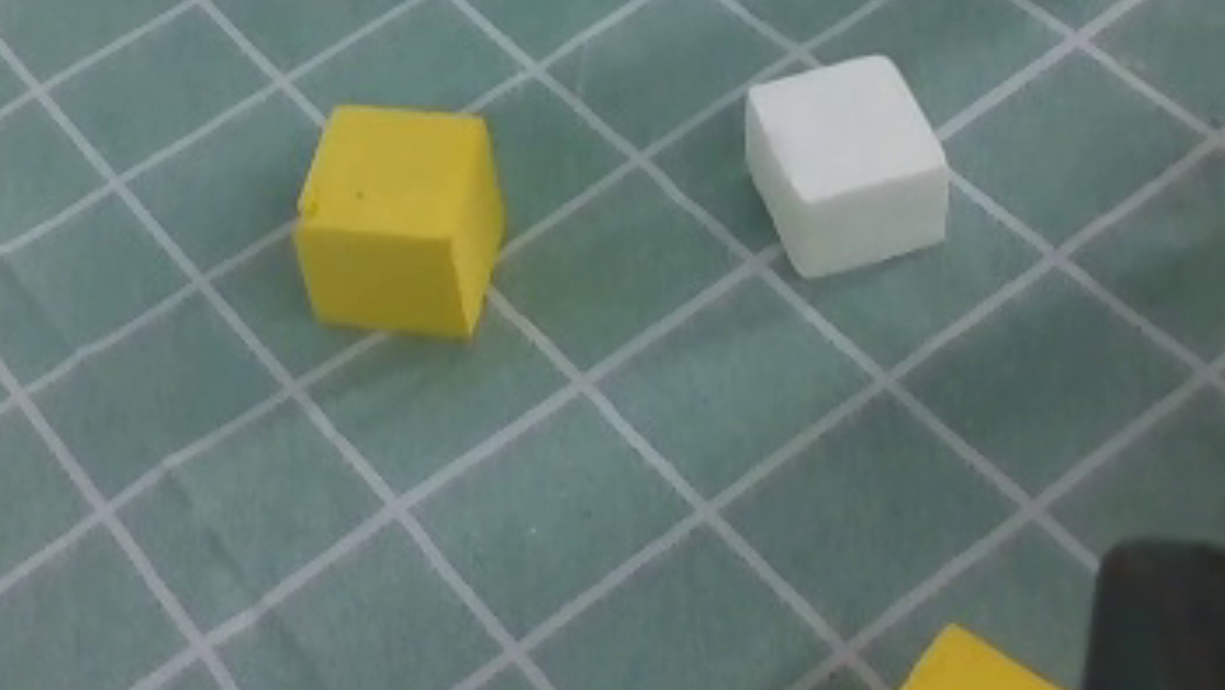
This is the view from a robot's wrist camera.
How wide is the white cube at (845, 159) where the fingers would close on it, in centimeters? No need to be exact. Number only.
4
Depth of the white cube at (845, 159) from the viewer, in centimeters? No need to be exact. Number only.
45
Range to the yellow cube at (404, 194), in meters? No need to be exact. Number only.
0.46
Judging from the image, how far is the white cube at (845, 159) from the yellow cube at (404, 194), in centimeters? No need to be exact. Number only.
9
